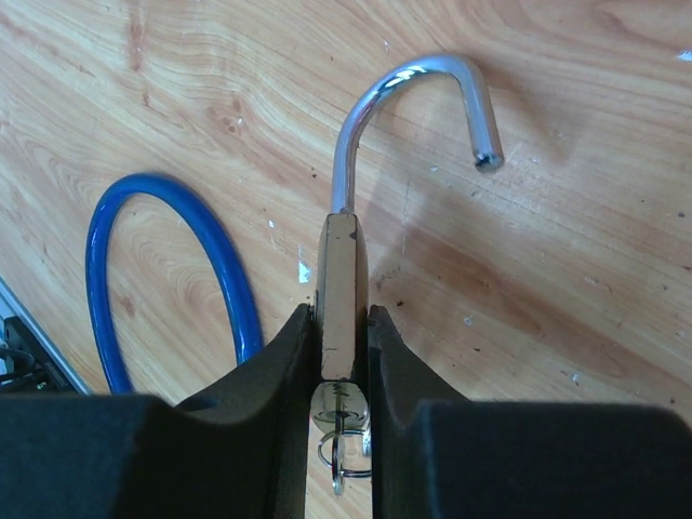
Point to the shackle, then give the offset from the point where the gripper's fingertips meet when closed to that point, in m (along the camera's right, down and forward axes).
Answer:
(418, 70), offset (0.025, -0.083, 0.008)

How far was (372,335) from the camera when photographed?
0.115 m

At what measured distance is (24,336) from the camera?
1.469 ft

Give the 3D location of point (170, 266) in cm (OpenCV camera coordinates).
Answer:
(-10.5, 0.4, 28.3)

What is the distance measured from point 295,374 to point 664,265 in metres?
0.108

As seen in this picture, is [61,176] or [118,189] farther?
[61,176]

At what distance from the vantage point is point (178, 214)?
0.829 feet

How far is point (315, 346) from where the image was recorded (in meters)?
0.119

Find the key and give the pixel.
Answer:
(341,415)

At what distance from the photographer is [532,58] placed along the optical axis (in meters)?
0.138

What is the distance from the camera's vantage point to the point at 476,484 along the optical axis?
3.0 cm

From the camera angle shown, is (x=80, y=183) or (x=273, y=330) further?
(x=80, y=183)

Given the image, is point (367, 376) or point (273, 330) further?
point (273, 330)

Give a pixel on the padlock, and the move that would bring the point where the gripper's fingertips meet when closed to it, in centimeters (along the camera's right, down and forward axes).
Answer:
[341, 281], offset (-0.1, -1.3, -2.3)

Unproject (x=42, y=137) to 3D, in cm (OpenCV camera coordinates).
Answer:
(-23.0, -9.2, 35.8)

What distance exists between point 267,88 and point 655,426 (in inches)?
8.05

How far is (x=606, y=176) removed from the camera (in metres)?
0.132

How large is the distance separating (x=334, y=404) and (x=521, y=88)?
0.110m

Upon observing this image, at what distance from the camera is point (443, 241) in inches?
6.63

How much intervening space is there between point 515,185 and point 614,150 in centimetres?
3.0
